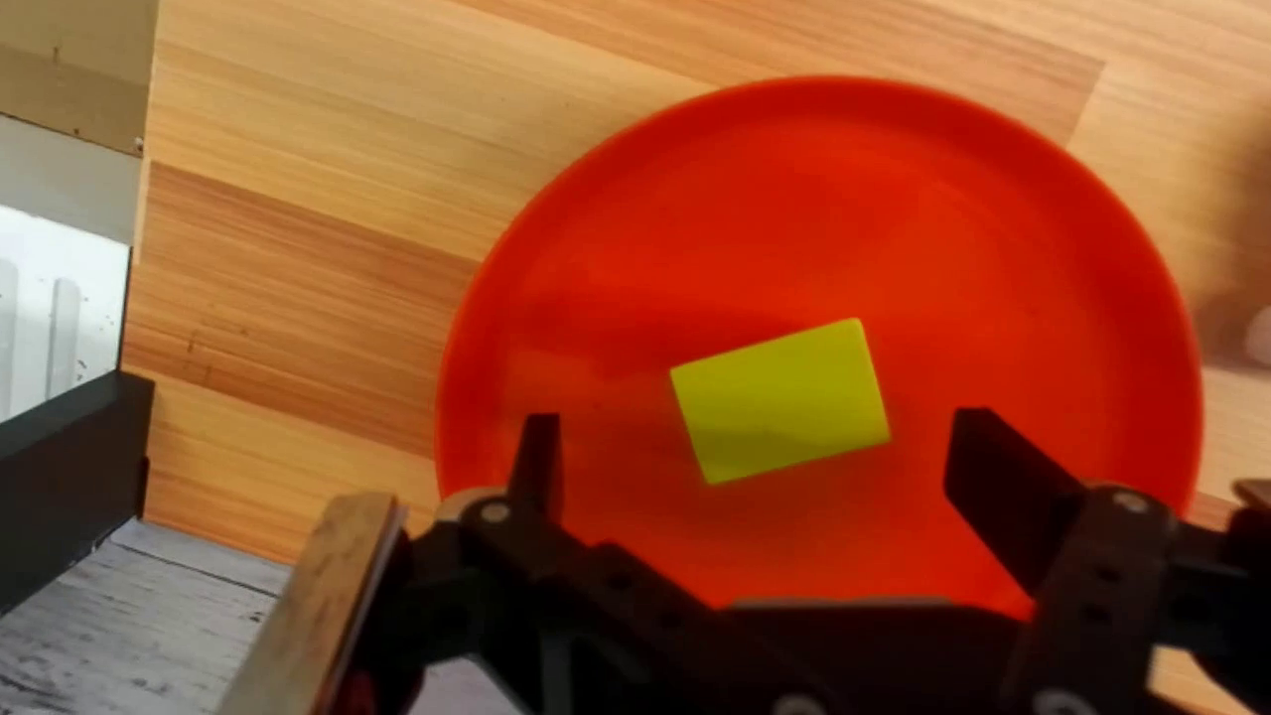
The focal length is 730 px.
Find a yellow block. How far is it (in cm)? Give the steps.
Pixel: (780, 401)
Endpoints: (687, 428), (877, 378)
Span in pixels = √((877 - 687)² + (428 - 378)²) = 196 px
True span ≈ 5.0 cm
Distance = focal length · true span / span in pixels = 730 · 5.0 / 196 = 18.6 cm
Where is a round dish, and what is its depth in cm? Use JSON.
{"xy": [844, 228], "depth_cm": 18.7}
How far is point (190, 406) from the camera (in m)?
0.221
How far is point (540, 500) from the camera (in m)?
0.125
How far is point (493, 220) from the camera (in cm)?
19.8
